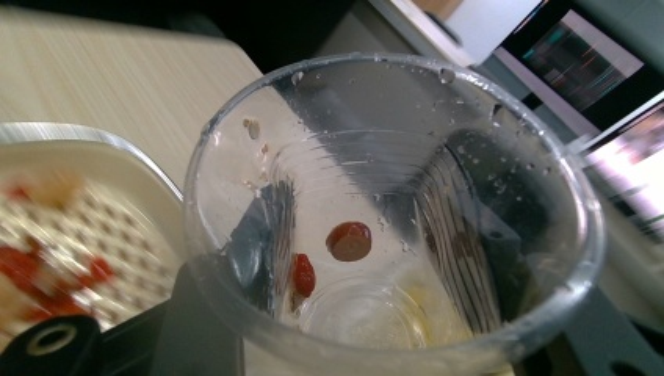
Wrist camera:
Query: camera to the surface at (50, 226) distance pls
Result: I'd estimate 170 millimeters.
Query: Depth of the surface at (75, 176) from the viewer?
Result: That's 185 millimeters.
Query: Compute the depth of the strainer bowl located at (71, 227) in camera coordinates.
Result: Its depth is about 175 millimeters.
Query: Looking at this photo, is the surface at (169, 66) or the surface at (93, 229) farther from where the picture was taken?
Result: Looks like the surface at (169, 66).
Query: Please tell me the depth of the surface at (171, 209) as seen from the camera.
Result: I'd estimate 202 millimeters.
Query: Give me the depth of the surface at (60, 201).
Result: Looks like 177 millimeters.
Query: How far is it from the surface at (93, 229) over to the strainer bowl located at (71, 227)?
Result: 10 millimeters
